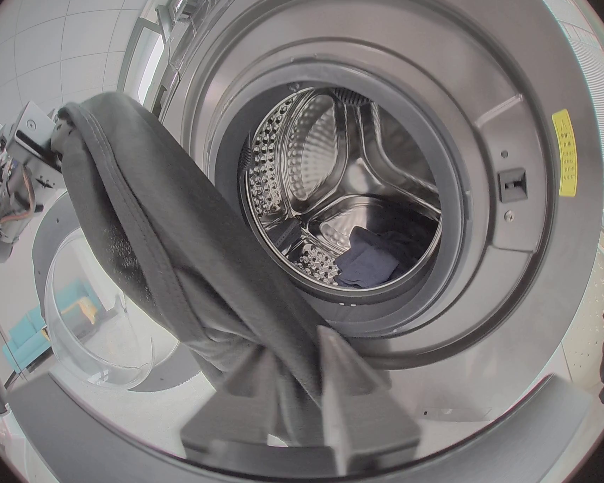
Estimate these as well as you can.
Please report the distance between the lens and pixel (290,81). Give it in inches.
4.5
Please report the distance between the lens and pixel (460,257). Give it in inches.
4.5
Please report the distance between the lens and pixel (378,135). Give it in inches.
13.0
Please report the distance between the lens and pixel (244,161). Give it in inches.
10.3
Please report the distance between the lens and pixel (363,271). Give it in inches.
11.9
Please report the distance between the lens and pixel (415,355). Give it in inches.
7.3
